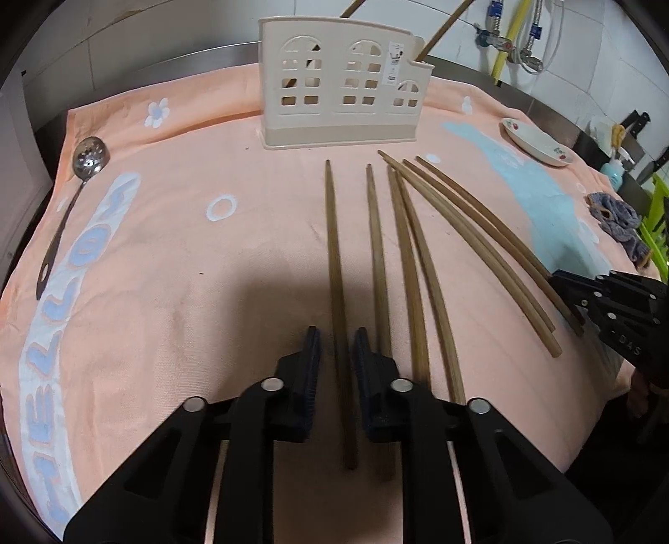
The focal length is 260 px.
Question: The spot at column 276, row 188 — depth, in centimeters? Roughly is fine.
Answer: The depth is 20 cm.

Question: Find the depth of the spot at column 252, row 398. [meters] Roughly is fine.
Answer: Its depth is about 0.07 m.

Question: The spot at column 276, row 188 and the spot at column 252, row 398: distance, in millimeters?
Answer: Estimated: 169 mm.

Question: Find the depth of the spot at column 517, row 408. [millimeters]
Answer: 105 mm, roughly.

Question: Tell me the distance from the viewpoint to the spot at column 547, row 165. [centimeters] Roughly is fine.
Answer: Around 36 cm.

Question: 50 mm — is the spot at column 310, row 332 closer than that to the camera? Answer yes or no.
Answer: No.

